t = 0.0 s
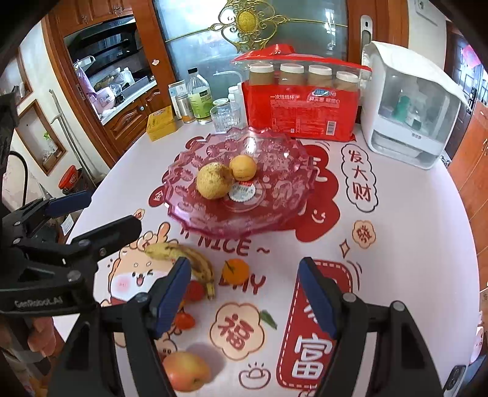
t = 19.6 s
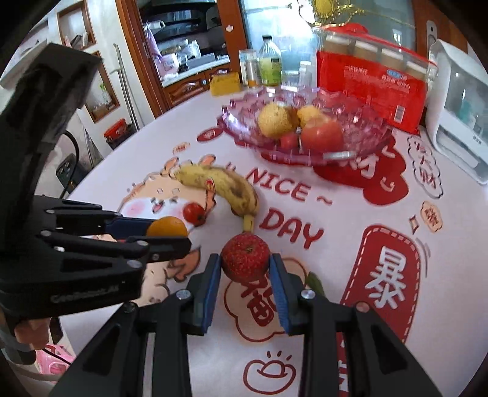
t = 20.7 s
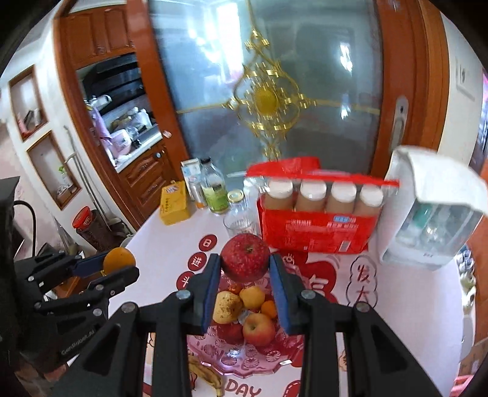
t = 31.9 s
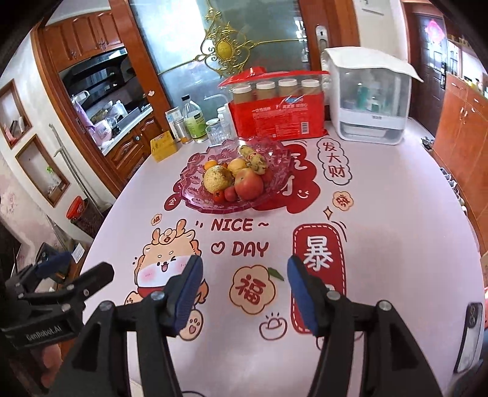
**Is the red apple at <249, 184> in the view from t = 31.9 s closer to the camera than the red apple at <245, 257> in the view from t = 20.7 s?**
no

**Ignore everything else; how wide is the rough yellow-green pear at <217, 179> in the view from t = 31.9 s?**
2.6 in

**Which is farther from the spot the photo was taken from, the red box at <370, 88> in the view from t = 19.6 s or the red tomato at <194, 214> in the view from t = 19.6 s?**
the red box

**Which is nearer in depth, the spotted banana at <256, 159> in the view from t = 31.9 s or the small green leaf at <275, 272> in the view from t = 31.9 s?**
the small green leaf

